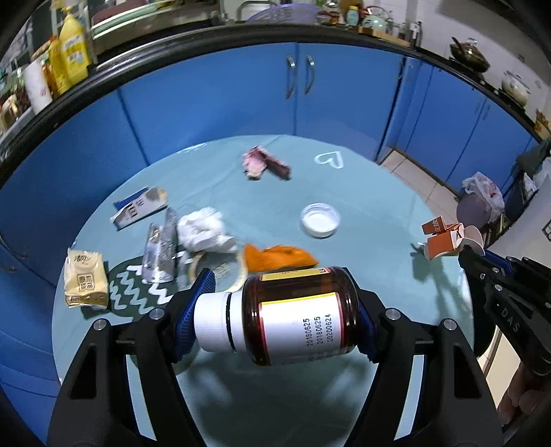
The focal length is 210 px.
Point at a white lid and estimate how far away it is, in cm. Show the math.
Position in the image: (320, 220)
Edge pixels: (300, 220), (340, 220)
Size in pixels = 340 − 300 = 40 px
Physical size ≈ 4.4 cm
Distance from the camera = focal length × physical size / size in pixels = 210 × 4.4 / 40 = 23.1 cm
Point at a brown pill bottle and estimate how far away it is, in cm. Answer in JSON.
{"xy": [299, 316], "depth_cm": 7.3}
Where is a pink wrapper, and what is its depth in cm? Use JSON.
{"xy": [261, 165], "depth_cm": 28.4}
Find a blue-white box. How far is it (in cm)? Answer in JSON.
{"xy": [137, 206], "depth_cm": 23.2}
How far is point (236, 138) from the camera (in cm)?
35.3
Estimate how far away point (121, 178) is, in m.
0.303
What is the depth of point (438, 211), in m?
1.021
